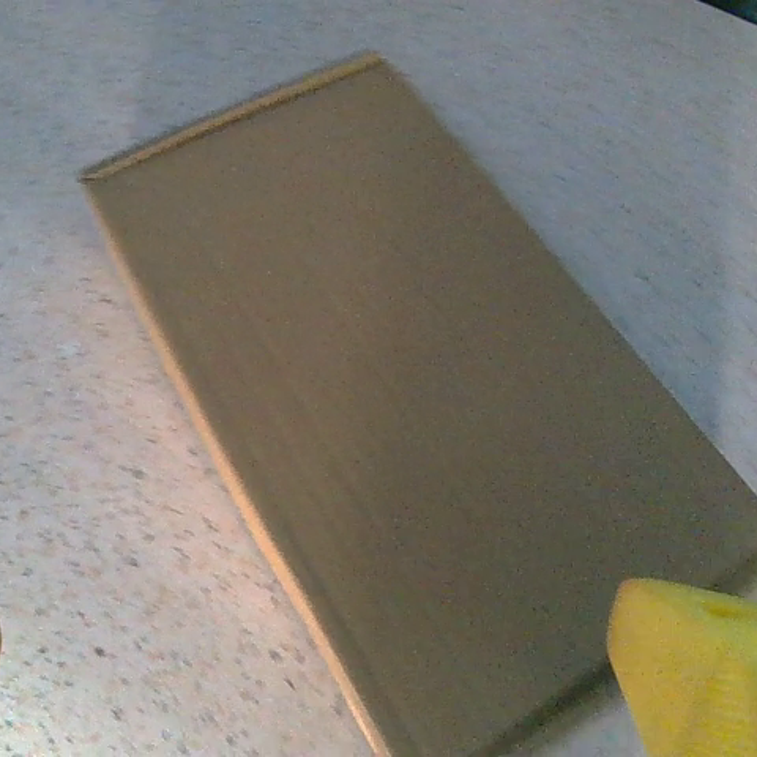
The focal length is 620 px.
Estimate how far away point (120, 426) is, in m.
0.284
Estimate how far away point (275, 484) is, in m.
0.222
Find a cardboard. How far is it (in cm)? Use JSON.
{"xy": [453, 458], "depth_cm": 22.6}
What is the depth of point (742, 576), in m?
0.212
